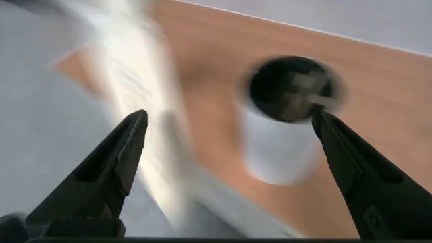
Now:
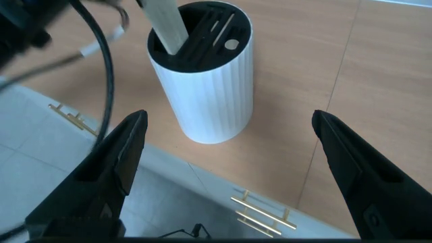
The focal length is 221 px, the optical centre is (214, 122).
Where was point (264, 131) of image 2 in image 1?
[324, 180]
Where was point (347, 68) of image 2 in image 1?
[415, 125]
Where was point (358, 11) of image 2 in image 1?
[427, 66]
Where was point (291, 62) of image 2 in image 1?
[352, 111]
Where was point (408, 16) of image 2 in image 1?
out of view
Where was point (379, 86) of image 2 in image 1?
out of view
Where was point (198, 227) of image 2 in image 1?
out of view
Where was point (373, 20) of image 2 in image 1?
out of view
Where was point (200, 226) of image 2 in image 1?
out of view
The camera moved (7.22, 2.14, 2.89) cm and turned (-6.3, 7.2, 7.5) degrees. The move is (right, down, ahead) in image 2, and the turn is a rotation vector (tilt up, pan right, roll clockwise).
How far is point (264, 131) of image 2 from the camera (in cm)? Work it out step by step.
Match in image 1: (324, 180)
Lens distortion: small
Without the rotation = (324, 180) rotated by (6.3, -7.2, -7.5) degrees = (294, 140)
Shift in x = 294 − 264 = 30 px
Pixels from centre = 294 − 214 = 80 px
Depth = (focal length × move right − pixels from centre × move ahead) / shift = (221 × 7.22 − 80 × 2.89) / 30 = (1595.62 − 231.2) / 30 = 1364.42 / 30 = 45.5 cm
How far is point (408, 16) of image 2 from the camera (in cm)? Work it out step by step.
Match in image 1: out of view, so can't triangulate
Depth ≈ 57.3 cm
